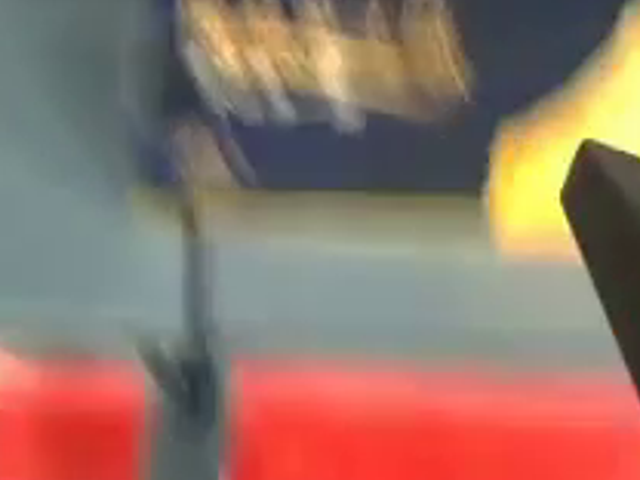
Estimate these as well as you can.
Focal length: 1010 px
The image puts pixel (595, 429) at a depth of 10 inches.
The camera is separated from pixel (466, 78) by 9 inches.
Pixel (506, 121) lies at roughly 9 inches from the camera.
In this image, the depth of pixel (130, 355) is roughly 9 inches.
